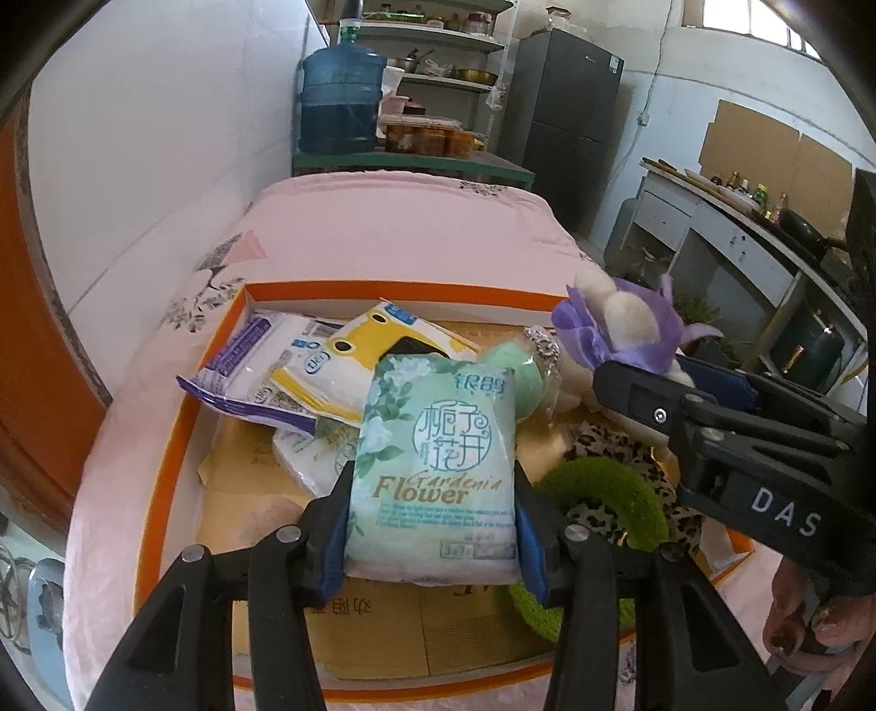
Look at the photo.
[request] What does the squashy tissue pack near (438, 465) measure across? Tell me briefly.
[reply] The squashy tissue pack near (438, 465) measures 48 millimeters across.
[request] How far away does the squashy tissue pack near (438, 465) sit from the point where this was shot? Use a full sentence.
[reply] From where the picture was taken, the squashy tissue pack near (438, 465) is about 97 millimeters away.
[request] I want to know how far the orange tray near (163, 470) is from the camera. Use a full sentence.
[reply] The orange tray near (163, 470) appears at a camera distance of 106 millimeters.
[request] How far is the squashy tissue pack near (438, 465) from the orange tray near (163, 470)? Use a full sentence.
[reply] A string stretched from the squashy tissue pack near (438, 465) to the orange tray near (163, 470) would measure 119 millimeters.
